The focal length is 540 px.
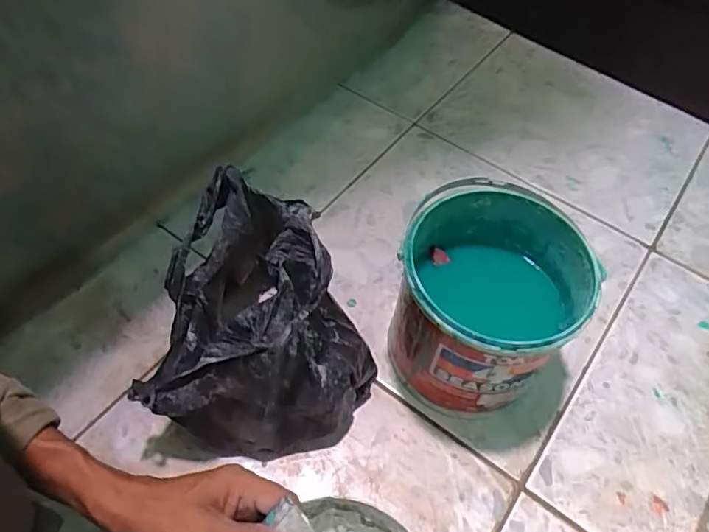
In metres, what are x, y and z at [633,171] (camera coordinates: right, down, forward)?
(0.436, -0.148, 0.846)

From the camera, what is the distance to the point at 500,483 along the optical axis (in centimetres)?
57.5

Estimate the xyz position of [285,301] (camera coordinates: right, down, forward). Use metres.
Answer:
(-0.062, 0.031, 0.484)

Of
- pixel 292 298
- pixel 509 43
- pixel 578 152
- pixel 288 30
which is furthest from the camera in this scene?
pixel 509 43

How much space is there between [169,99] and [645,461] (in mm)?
682

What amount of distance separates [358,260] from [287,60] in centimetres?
34.3

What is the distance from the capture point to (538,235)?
583 mm

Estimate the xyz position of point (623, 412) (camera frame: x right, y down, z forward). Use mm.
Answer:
(308, 168, 621)

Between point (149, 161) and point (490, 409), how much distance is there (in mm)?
520

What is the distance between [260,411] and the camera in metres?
0.514

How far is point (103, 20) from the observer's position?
0.528 metres

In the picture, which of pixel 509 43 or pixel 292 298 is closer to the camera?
pixel 292 298

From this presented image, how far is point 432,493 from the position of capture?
0.562m

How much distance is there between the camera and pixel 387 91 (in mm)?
945

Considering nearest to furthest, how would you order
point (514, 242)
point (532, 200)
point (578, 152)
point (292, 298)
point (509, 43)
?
point (292, 298), point (532, 200), point (514, 242), point (578, 152), point (509, 43)

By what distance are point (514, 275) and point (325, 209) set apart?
306 millimetres

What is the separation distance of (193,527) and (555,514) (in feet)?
1.237

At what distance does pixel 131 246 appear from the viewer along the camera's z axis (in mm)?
704

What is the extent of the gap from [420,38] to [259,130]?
18.05 inches

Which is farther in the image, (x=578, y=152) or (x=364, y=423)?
(x=578, y=152)

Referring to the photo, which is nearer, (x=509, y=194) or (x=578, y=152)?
(x=509, y=194)

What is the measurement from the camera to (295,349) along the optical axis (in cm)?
51.5

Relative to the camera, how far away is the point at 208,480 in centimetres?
38.3
